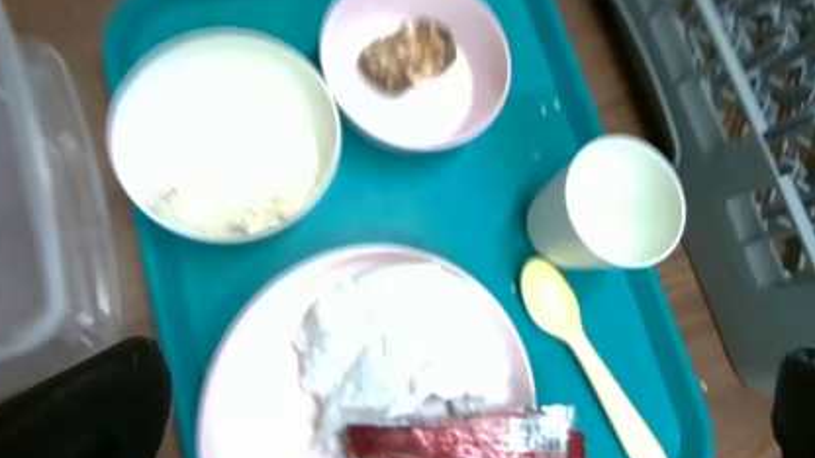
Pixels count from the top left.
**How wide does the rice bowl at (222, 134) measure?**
11.9 cm

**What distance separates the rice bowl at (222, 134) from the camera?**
38.2 cm

